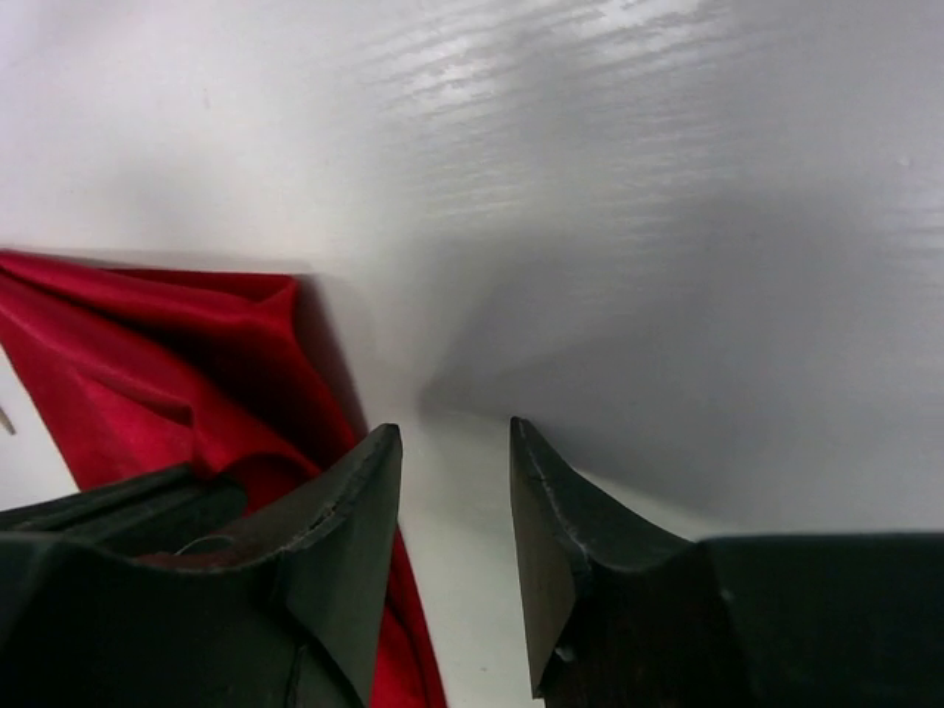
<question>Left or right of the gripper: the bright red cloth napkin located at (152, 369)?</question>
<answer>left</answer>
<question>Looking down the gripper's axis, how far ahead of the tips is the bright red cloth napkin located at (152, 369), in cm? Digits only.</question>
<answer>3.6</answer>
